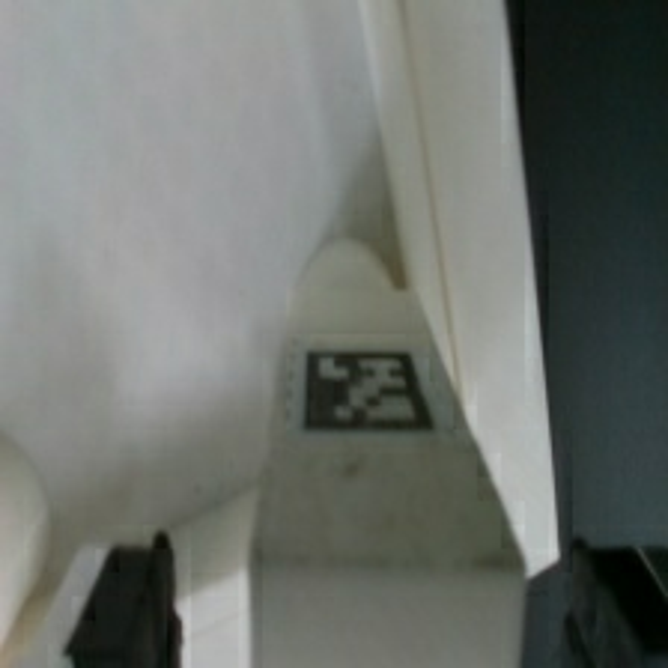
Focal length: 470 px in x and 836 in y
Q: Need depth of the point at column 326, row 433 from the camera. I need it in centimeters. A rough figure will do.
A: 7
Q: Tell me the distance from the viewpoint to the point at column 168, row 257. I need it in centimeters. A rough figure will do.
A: 14
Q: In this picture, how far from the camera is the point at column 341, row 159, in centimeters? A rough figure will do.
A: 13
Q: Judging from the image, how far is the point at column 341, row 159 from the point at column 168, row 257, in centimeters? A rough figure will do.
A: 5
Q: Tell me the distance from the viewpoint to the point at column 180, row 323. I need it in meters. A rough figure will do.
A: 0.14
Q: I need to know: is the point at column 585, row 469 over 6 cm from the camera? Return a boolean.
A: true
